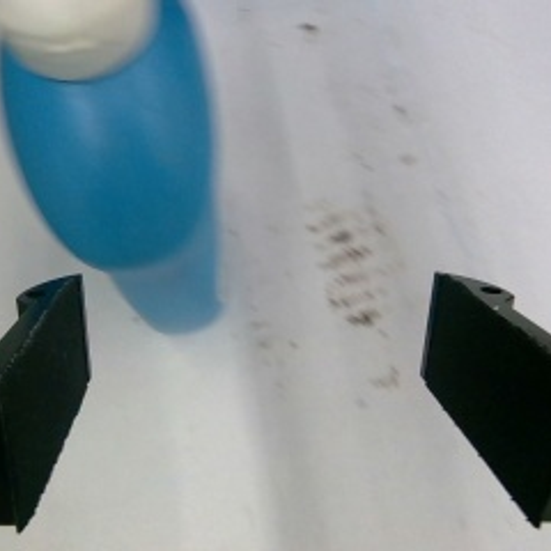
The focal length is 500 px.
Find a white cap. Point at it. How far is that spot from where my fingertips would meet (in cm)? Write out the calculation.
Where the fingertips would meet: at (243, 304), depth ~ 11.2 cm
White cap: at (74, 40), depth ~ 9.5 cm
Forward = object depth - fingertip depth = 9.5 - 11.2 = -1.7 cm
Right of the fingertips ~ -3.4 cm
Down from the fingertips ~ -5.2 cm
Distance = sqrt(forward**2 + right**2 + down**2) = sqrt((-1.7)**2 + (-3.4)**2 + (-5.2)**2) = 6.4 cm
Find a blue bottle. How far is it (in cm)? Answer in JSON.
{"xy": [111, 132], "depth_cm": 10.8}
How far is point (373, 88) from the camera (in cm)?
29.5
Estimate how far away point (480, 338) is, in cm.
8.6
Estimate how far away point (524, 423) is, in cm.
7.5
